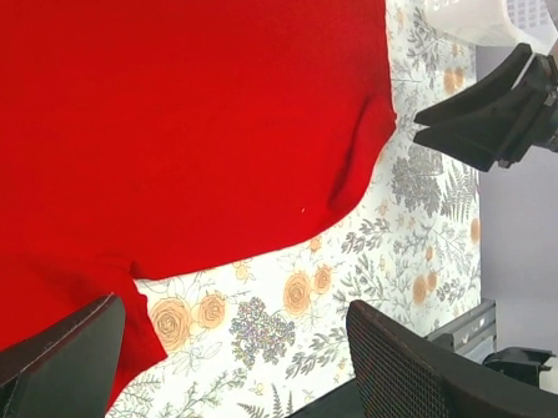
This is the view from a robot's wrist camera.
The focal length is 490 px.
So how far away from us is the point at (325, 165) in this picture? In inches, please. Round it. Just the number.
19
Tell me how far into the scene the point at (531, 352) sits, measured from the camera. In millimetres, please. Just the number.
584
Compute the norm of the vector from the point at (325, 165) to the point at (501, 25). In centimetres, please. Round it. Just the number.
31
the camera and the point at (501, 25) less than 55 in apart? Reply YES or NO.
YES
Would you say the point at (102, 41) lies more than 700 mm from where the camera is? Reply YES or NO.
NO
